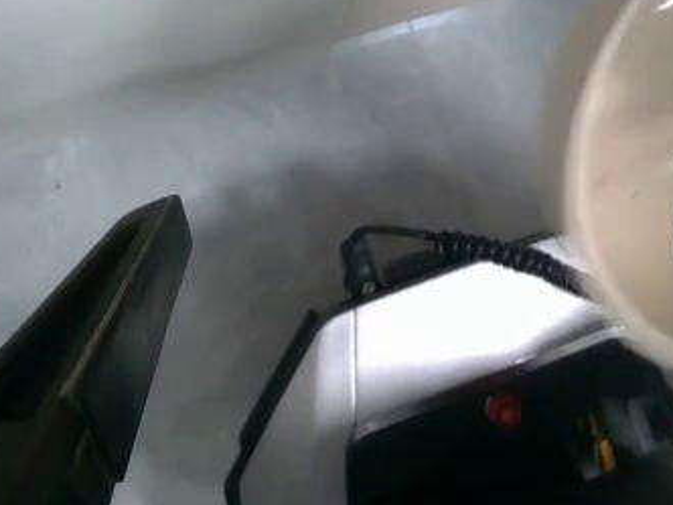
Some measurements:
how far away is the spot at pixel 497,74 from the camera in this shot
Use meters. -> 0.744 m.
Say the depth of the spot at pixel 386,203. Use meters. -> 0.738 m.
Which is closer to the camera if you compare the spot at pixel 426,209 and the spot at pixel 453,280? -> The spot at pixel 453,280.
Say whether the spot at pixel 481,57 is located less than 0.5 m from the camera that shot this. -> No.
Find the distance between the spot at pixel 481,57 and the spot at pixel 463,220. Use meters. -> 0.186 m.
